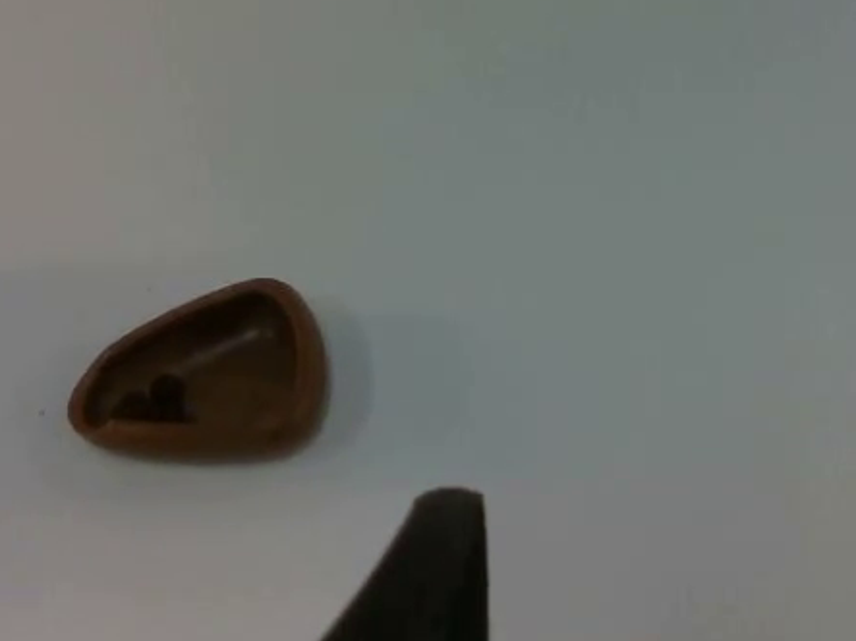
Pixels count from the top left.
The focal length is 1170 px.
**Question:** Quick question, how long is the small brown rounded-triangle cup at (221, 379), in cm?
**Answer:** 9.3 centimetres

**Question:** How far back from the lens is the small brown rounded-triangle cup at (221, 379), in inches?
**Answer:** 18.0 inches

